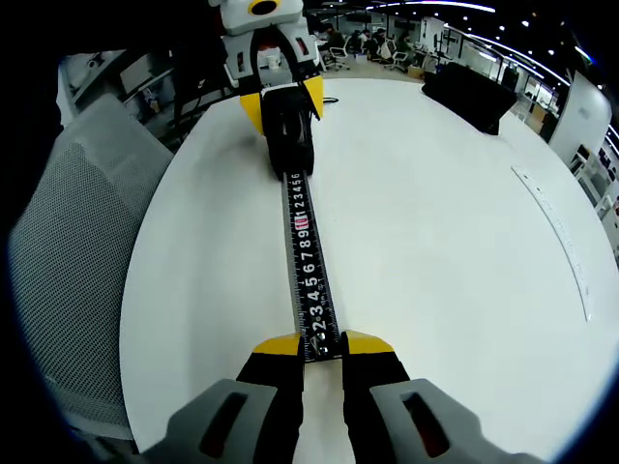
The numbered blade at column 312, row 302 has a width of 0.024 m.
